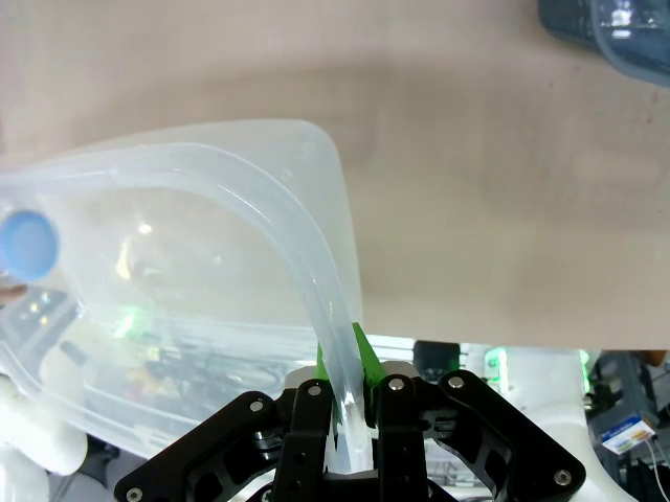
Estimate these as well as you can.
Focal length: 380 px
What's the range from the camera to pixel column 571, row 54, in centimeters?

Maybe 21.4 centimeters.

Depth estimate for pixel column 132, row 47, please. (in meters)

About 0.279 meters from the camera.

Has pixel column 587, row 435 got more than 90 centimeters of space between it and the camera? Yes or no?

no

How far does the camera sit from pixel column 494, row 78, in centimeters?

I'd estimate 24.2 centimeters.

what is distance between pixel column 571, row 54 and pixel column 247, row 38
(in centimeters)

Approximately 25.0 centimeters.

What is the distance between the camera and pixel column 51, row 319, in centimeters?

Looks like 25.9 centimeters.

